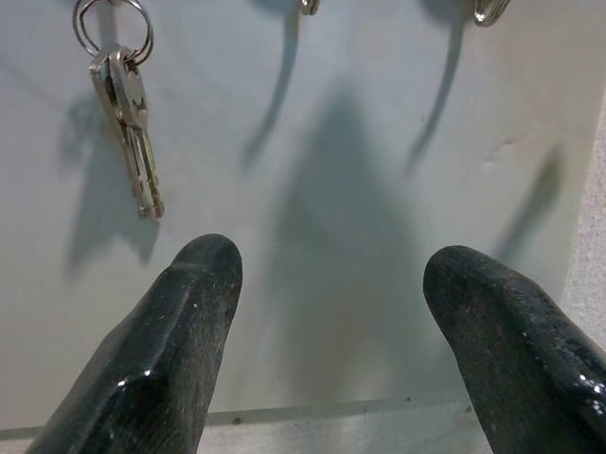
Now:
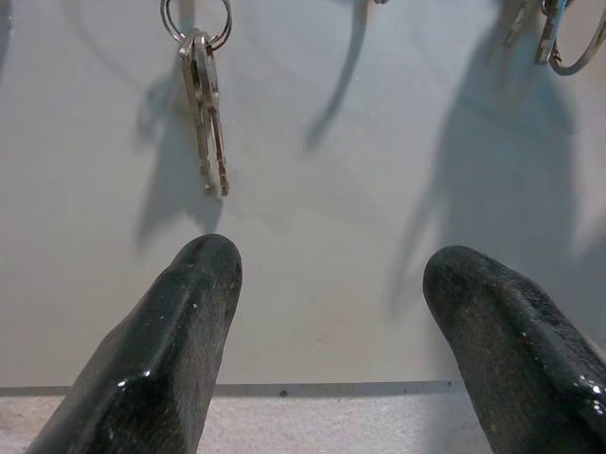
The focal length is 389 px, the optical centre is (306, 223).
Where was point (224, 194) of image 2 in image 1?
[158, 216]
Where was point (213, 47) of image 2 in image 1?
[136, 62]
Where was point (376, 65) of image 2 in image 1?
[312, 77]
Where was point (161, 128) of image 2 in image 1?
[86, 148]
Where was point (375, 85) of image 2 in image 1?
[312, 98]
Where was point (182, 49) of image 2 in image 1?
[92, 65]
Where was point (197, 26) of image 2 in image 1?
[118, 40]
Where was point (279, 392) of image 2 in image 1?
[233, 420]
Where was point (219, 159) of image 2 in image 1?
[149, 179]
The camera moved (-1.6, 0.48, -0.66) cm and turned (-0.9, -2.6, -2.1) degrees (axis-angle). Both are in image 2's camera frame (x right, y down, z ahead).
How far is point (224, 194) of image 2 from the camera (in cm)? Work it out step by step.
Match in image 1: (158, 216)
Lens distortion: small
Corrected for the turn = (158, 216) rotated by (0.9, 2.6, 2.1) degrees = (178, 205)
Disparity in x = 178 − 224 = -46 px
Pixels from centre = 178 − 306 = -128 px
Depth = (focal length × move right − pixels from centre × move ahead) ÷ disparity = (389 × (-1.6) − (-128) × (-0.66)) ÷ (-46) = (-622.4 − 84.48) ÷ (-46) = -706.88 ÷ (-46) = 15.4 cm
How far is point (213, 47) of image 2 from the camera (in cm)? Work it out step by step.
Match in image 1: (136, 62)
Lens distortion: small
Corrected for the turn = (136, 62) rotated by (0.9, 2.6, 2.1) degrees = (162, 52)
Disparity in x = 162 − 213 = -51 px
Pixels from centre = 162 − 306 = -144 px
Depth = (focal length × move right − pixels from centre × move ahead) ÷ disparity = (389 × (-1.6) − (-144) × (-0.66)) ÷ (-51) = (-622.4 − 95.04) ÷ (-51) = -717.44 ÷ (-51) = 14.1 cm
